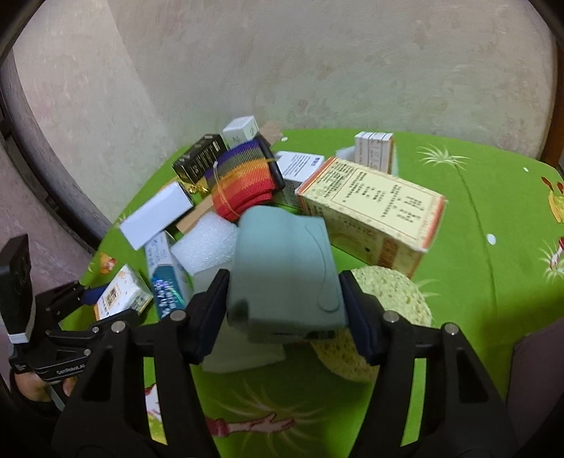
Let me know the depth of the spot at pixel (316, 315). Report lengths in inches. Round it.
3
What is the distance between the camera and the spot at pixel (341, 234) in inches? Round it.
6
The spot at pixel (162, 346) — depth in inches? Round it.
2
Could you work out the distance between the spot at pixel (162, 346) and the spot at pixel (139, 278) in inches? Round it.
7
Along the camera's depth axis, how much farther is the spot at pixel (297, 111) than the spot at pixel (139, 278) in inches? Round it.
5
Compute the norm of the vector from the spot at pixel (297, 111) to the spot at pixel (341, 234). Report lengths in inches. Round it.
9
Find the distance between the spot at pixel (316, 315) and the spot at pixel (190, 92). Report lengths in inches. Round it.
16
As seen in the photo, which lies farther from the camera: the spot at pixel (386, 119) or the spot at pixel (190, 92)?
spot at pixel (190, 92)
